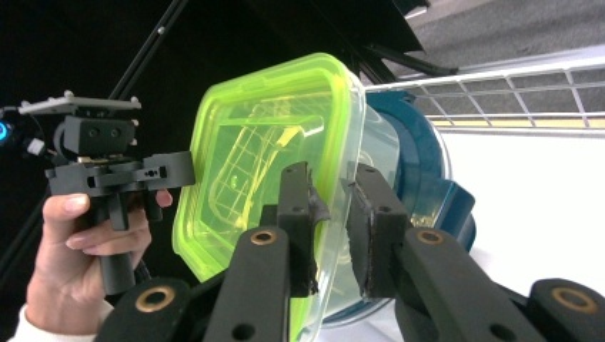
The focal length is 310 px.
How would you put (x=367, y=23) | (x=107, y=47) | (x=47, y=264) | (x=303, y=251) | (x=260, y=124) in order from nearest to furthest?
(x=303, y=251) → (x=260, y=124) → (x=47, y=264) → (x=107, y=47) → (x=367, y=23)

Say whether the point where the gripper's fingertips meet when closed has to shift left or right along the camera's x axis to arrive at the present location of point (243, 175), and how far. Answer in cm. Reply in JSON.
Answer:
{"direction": "left", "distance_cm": 4.8}

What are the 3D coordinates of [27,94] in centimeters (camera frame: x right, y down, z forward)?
(-82.5, -22.9, 92.7)

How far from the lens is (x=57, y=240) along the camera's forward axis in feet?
0.80

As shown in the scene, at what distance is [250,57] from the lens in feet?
4.37

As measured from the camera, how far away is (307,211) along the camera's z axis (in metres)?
0.08

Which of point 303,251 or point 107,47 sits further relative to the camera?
point 107,47

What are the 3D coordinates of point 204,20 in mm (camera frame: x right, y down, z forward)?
(-370, -572, 1176)

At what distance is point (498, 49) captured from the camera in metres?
1.31

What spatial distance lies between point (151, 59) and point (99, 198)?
98.2 centimetres

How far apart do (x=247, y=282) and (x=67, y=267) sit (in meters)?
0.29

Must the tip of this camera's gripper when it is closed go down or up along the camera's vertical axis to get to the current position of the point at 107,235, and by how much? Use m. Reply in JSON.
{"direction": "down", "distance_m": 0.047}

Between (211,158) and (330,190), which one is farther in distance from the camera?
(211,158)

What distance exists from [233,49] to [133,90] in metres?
0.43

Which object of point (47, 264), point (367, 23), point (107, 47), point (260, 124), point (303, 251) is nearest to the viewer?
point (303, 251)

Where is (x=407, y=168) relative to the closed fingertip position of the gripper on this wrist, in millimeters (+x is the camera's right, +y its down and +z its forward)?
(43, -7, 41)

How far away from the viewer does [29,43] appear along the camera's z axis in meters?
0.92

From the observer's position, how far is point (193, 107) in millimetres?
1207

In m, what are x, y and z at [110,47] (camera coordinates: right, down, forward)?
(-0.629, -0.405, 1.012)

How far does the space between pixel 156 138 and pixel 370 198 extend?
3.927ft

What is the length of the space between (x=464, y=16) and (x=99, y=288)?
180.6cm

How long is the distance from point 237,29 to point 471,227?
4.340ft

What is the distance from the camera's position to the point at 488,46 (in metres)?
1.35

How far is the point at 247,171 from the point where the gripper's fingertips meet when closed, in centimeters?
10.5

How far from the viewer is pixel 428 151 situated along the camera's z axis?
15.0 cm

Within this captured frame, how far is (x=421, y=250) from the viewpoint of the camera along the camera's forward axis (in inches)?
2.53
